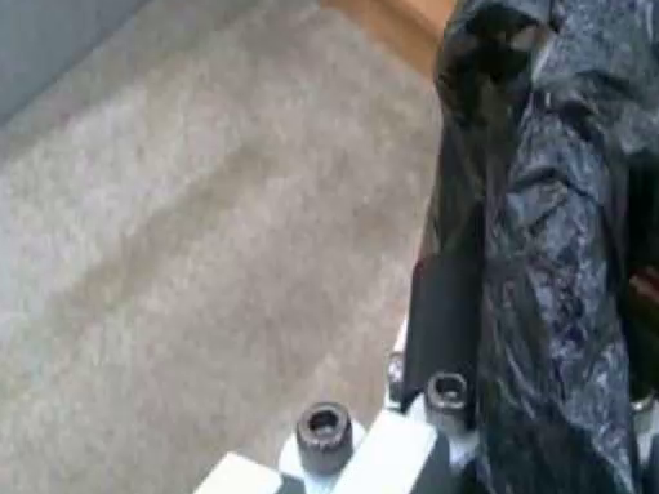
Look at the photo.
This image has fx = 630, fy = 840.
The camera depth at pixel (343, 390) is fifty-five centimetres.
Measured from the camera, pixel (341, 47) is seventy-eight centimetres away.
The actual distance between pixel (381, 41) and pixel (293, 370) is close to thirty-seven centimetres.
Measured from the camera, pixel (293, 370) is fifty-five centimetres away.
